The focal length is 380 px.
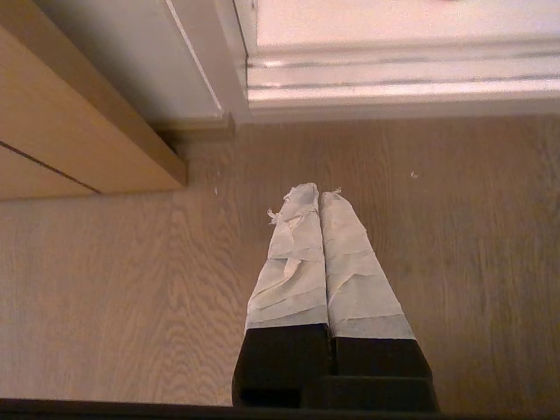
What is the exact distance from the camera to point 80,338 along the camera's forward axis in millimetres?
622

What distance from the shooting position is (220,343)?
0.61 meters

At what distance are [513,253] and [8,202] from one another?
88.5cm

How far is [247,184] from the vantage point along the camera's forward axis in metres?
0.67

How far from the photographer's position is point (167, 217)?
2.161 feet

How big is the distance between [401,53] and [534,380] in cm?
56.2

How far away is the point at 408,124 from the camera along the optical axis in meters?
0.68

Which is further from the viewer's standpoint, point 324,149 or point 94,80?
point 324,149

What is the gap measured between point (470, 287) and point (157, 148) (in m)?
0.53

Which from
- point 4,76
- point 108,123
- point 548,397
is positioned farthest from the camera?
point 548,397

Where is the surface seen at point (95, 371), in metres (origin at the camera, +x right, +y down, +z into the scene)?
(-0.301, 0.265, 0.611)

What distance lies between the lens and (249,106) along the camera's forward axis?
0.65 metres

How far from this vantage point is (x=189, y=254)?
25.25 inches

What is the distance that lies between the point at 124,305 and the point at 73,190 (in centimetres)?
21.2

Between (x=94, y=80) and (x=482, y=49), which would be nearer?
(x=94, y=80)

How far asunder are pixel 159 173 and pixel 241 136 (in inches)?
7.08

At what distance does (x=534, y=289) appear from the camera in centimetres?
60.1

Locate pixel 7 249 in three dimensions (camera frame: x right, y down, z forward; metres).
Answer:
(-0.485, 0.070, 0.665)

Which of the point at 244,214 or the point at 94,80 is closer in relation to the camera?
the point at 94,80

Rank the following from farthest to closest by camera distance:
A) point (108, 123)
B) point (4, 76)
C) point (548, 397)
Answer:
point (548, 397) → point (108, 123) → point (4, 76)

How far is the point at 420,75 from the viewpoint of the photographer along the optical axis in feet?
2.05

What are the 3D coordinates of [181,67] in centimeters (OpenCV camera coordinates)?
(-13.2, -19.2, 51.2)

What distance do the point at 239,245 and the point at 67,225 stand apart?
0.31 m
